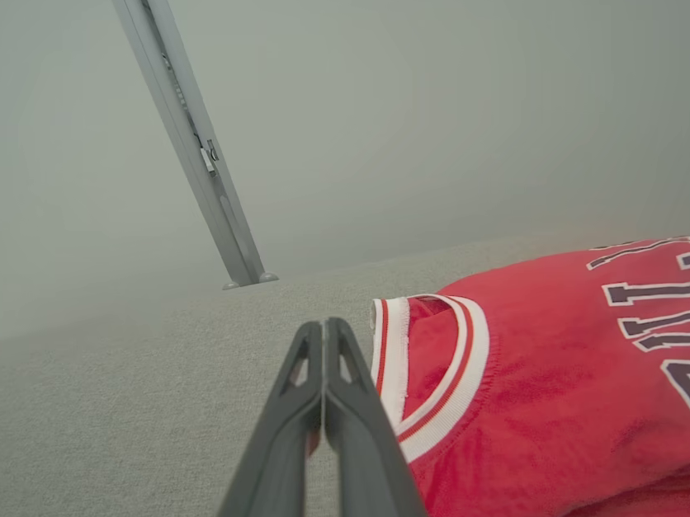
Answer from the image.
[request] Find the distance between the point at (95, 302) and the camera. Use cm. No need to be exact.
[reply] 84 cm
[request] Tell me which of the point at (424, 266) and the point at (333, 243) is more distant from the lens.
[reply] the point at (333, 243)
[request] What depth does the camera see the point at (111, 26) at, in cm? No need to be exact.
[reply] 62 cm
